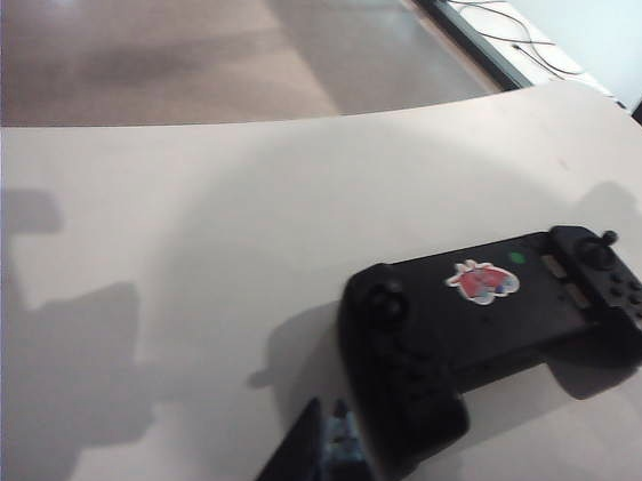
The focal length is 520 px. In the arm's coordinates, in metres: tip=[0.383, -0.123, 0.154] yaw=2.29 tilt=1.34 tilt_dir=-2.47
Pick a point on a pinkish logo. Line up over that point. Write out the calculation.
Pinkish logo: pixel (481, 281)
Spot straight below the gripper: below the image
Gap right in the image ≈ 0.108 m
Gap up in the image ≈ 0.177 m
Image right, in the arm's axes = (cos(yaw), sin(yaw)) = (cos(2.29), sin(2.29)) = (-0.659, 0.752)
Image up, in the arm's axes = (-sin(yaw), cos(yaw)) = (-0.752, -0.659)
Move = gap right × image right + gap up × image up = 0.108 × (-0.659, 0.752) + 0.177 × (-0.752, -0.659) = (-0.204, -0.035) m
Goal = tip + move = (0.383, -0.123) + (-0.204, -0.035) = (0.179, -0.158) m
Distance to move = √((-0.204)² + (-0.035)²) = 0.207 m
Lined up already (within 0.02 m)? 0.207 ≥ 0.02, so no
